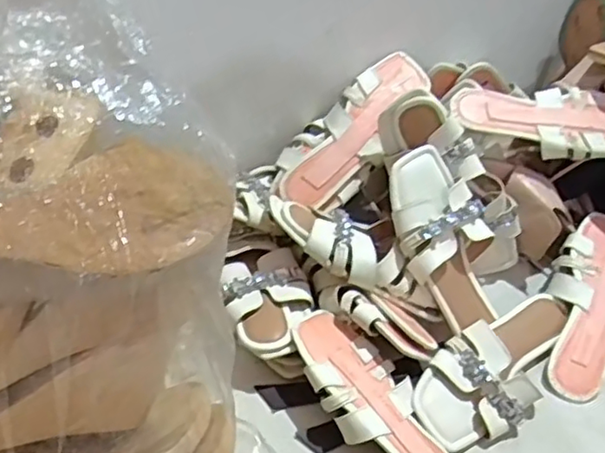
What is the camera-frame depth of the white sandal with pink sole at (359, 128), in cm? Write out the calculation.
Edges: (411, 57), (290, 200)
Physical size across the view ≈ 22.3 cm
Size in the image = sqrt((411 - 290)^2 + (200 - 57)^2) = 187 px
Focal length ≈ 640 px
Distance from the camera = focal length * physical size / size in the image = 640 * 22.3 / 187 = 76.3 cm
